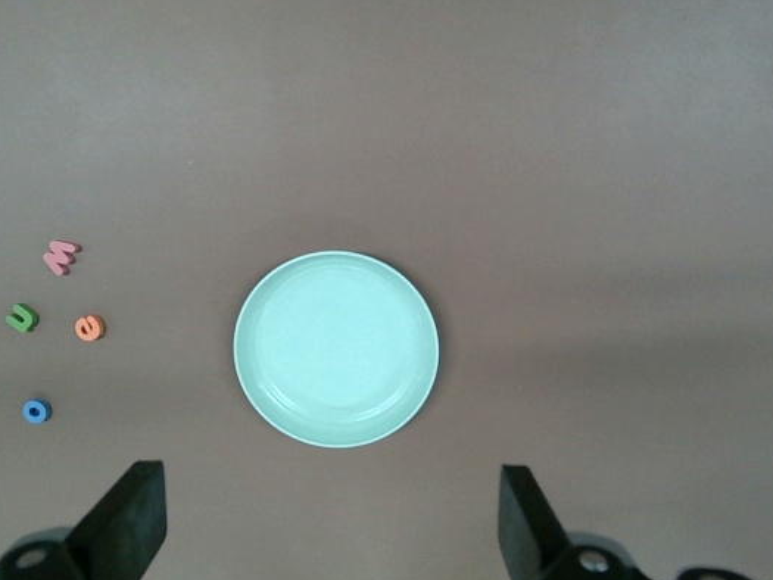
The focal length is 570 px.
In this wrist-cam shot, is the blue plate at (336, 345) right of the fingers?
nope

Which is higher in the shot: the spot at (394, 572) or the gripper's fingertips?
the gripper's fingertips

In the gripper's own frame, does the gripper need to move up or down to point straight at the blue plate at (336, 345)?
down

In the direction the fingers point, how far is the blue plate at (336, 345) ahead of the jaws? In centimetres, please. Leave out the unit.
40.0

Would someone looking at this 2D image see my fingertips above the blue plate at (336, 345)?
nope

